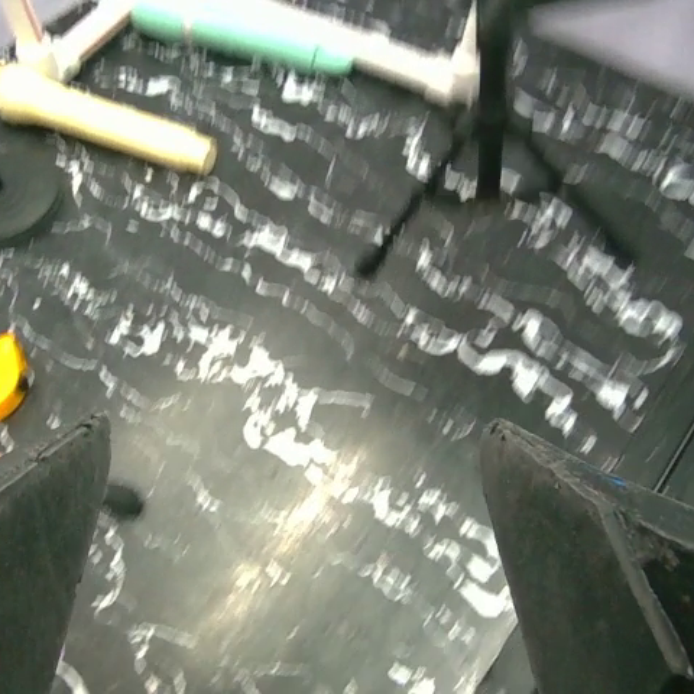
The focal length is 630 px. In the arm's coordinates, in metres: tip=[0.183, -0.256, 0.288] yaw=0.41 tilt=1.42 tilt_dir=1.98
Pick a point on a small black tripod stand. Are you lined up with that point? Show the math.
Small black tripod stand: at (486, 123)
Where the gripper would land if lowered straight down: (296, 609)
Error right in the image ≈ 0.102 m
Error up in the image ≈ 0.218 m
Image right, in the arm's axes = (cos(yaw), sin(yaw)) = (cos(0.41), sin(0.41)) = (0.917, 0.399)
Image up, in the arm's axes = (-sin(yaw), cos(yaw)) = (-0.399, 0.917)
Move = error right * image right + error up * image up = 0.102 * (0.917, 0.399) + 0.218 * (-0.399, 0.917) = (0.007, 0.241) m
Target = tip + move = (0.183, -0.256) + (0.007, 0.241) = (0.190, -0.015) m
Distance to move = sqrt(0.007^2 + 0.241^2) = 0.241 m
Lined up (within 0.02 m)? 0.241 >= 0.02, so no
